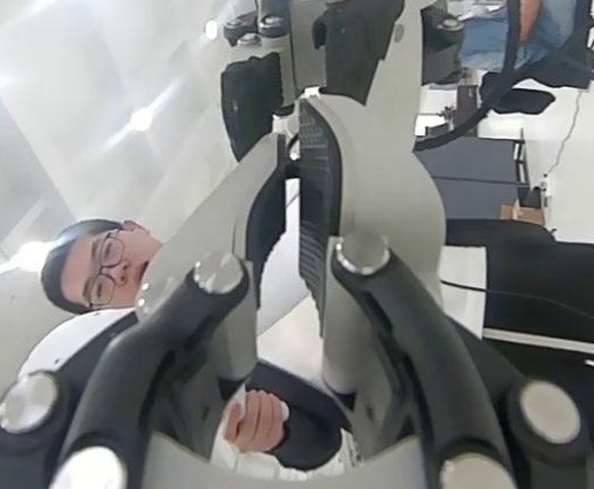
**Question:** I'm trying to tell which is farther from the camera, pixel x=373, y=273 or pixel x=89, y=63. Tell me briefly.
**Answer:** Probably pixel x=89, y=63.

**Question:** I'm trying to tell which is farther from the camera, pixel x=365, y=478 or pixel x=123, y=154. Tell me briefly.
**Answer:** Probably pixel x=123, y=154.

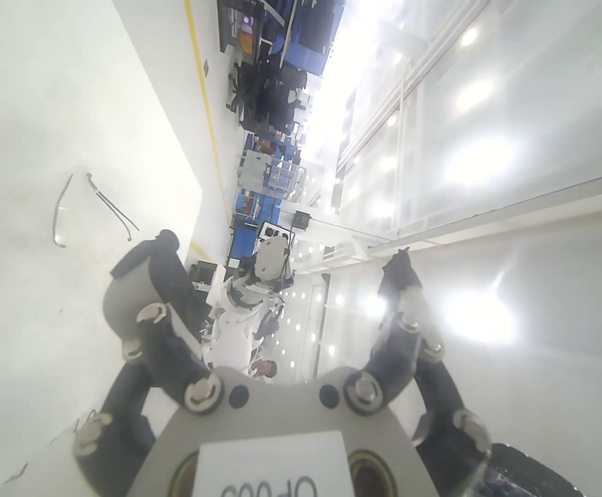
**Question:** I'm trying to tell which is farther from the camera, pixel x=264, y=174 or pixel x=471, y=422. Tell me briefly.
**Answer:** Probably pixel x=264, y=174.

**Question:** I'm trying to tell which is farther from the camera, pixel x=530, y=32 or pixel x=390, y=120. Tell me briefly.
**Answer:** Probably pixel x=390, y=120.

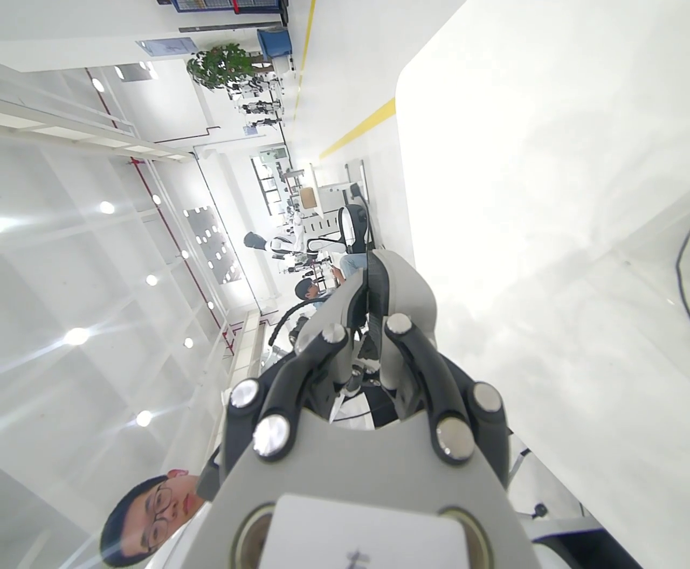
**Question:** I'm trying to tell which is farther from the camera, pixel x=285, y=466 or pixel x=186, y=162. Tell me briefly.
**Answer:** Probably pixel x=186, y=162.

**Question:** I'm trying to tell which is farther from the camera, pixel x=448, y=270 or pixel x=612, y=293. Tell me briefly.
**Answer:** Probably pixel x=448, y=270.

